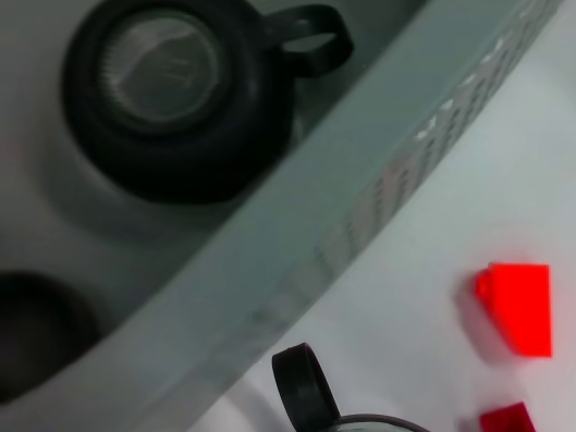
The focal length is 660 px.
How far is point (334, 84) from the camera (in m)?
0.251
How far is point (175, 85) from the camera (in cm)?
19.9
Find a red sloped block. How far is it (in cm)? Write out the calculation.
Location: (514, 293)
Edge pixels: (513, 263), (513, 350)
Span in the image = 350 − 263 = 87 px
Actual span ≈ 3.0 cm
Distance from the camera = focal length × actual span ÷ span in the image = 660 × 3.0 ÷ 87 = 22.8 cm
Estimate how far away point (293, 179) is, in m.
0.086
